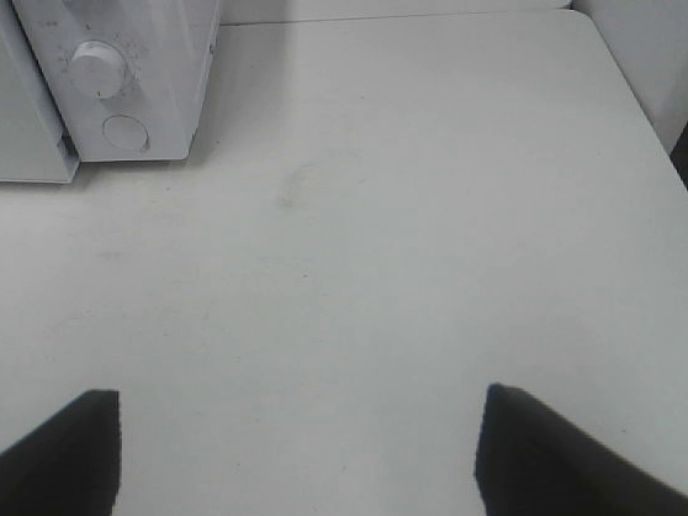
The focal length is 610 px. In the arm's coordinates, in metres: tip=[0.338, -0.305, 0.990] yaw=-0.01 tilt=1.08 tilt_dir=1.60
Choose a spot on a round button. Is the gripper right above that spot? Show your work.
Round button: pixel (98, 67)
Spot straight below the gripper: below the picture
Error right in the picture ≈ -0.143 m
Error up in the picture ≈ 0.338 m
Picture right, in the arm's axes = (cos(yaw), sin(yaw)) = (cos(-0.01), sin(-0.01)) = (1.000, -0.010)
Picture up, in the arm's axes = (-sin(yaw), cos(yaw)) = (0.010, 1.000)
Move = error right × picture right + error up × picture up = -0.143 × (1.000, -0.010) + 0.338 × (0.010, 1.000) = (-0.140, 0.339) m
New position = tip + move = (0.338, -0.305) + (-0.140, 0.339) = (0.198, 0.034) m
Distance to move = √((-0.140)² + 0.339²) = 0.367 m
Lined up (within 0.02 m)? 0.367 ≥ 0.02, so no
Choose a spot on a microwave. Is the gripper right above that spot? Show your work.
Microwave: pixel (26, 89)
Spot straight below the gripper: below the picture
Error right in the picture ≈ -0.209 m
Error up in the picture ≈ 0.356 m
Picture right, in the arm's axes = (cos(yaw), sin(yaw)) = (cos(-0.01), sin(-0.01)) = (1.000, -0.010)
Picture up, in the arm's axes = (-sin(yaw), cos(yaw)) = (0.010, 1.000)
Move = error right × picture right + error up × picture up = -0.209 × (1.000, -0.010) + 0.356 × (0.010, 1.000) = (-0.205, 0.358) m
New position = tip + move = (0.338, -0.305) + (-0.205, 0.358) = (0.133, 0.053) m
Distance to move = √((-0.205)² + 0.358²) = 0.413 m
Lined up (within 0.02 m)? 0.413 ≥ 0.02, so no
